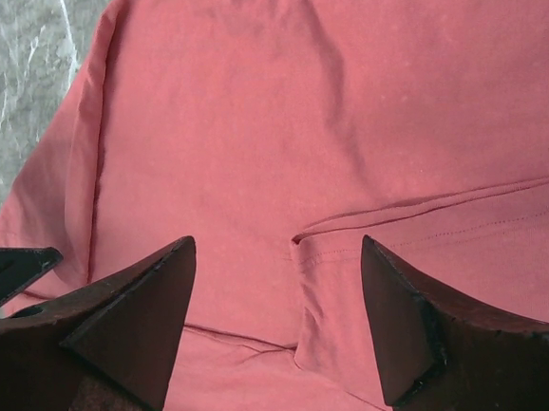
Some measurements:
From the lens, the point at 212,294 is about 302 mm away.
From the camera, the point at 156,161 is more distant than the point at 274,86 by 63 mm.
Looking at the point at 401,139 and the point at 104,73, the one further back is the point at 104,73.
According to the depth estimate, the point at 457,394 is 63 mm from the camera.
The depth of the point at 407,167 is 207 mm.
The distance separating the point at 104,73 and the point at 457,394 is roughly 315 mm.
